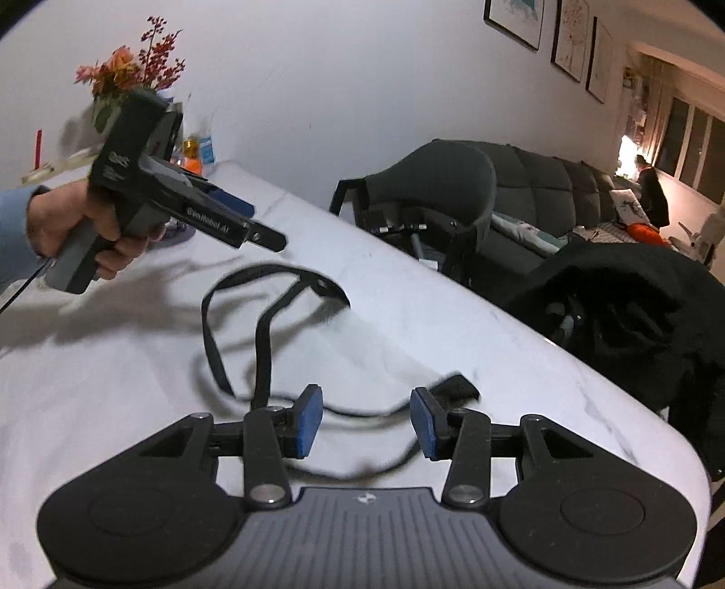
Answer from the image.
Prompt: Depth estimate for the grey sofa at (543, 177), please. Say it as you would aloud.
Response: One thousand five hundred sixty-two millimetres.

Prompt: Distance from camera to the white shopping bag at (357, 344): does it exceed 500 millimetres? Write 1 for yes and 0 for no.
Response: 0

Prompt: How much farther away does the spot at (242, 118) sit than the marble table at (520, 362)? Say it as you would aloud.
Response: Five hundred twenty millimetres.

